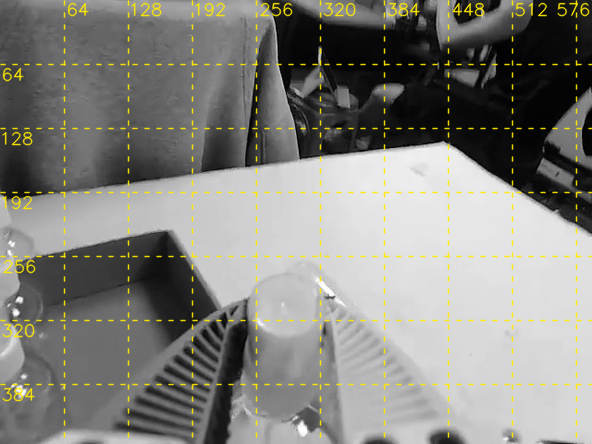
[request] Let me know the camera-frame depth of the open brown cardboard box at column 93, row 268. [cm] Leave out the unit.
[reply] 35.0
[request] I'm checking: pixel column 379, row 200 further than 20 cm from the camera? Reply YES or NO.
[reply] YES
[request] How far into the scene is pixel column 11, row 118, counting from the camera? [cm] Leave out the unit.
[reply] 42.0
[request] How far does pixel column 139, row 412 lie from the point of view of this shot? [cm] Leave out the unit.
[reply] 8.0
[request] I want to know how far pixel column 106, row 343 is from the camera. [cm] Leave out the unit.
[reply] 32.2
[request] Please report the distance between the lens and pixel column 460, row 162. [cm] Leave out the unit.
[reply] 66.9
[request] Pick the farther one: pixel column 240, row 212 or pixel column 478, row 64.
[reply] pixel column 478, row 64
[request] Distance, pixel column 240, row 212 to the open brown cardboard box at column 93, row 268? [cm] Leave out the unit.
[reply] 17.5
